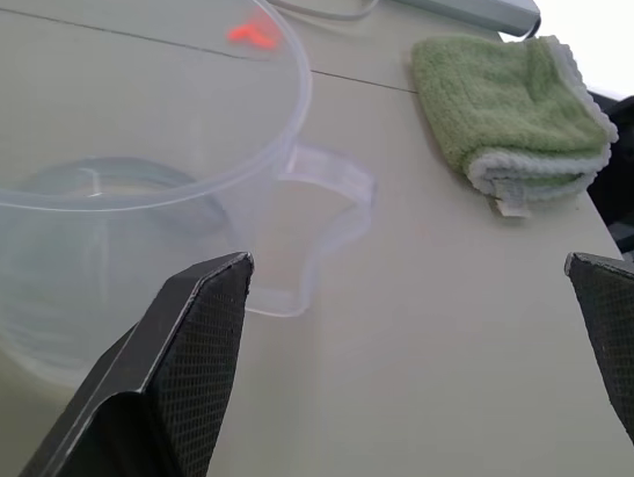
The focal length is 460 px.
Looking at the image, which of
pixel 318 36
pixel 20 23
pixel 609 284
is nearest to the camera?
pixel 609 284

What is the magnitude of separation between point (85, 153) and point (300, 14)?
214 millimetres

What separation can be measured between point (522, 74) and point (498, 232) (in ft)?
0.47

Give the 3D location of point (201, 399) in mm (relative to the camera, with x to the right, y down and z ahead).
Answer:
(-17, 24, 69)

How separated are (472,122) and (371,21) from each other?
152 millimetres

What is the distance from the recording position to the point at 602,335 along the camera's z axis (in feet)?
0.28

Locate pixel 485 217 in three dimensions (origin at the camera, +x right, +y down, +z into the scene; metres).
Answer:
(0.107, -0.013, 0.288)

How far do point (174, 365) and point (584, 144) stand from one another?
1.045 ft

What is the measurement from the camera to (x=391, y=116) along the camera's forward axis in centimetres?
31.2

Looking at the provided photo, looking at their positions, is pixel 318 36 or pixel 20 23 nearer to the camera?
pixel 20 23

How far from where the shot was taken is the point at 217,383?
7.6 centimetres

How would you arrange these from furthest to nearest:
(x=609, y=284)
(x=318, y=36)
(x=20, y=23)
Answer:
(x=318, y=36) → (x=20, y=23) → (x=609, y=284)

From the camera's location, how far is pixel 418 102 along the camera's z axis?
1.099 ft

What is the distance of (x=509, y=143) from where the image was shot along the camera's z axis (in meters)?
0.29

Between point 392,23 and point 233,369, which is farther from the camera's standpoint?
point 392,23

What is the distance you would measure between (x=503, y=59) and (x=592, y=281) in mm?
315

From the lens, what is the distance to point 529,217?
1.005ft

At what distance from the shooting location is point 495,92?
0.33m

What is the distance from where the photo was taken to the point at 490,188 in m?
0.29

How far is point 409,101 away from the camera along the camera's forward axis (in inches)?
13.02

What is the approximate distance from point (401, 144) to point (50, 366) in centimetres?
23.0

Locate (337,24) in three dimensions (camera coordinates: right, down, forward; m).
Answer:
(0.017, -0.170, 0.359)

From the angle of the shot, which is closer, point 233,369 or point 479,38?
point 233,369
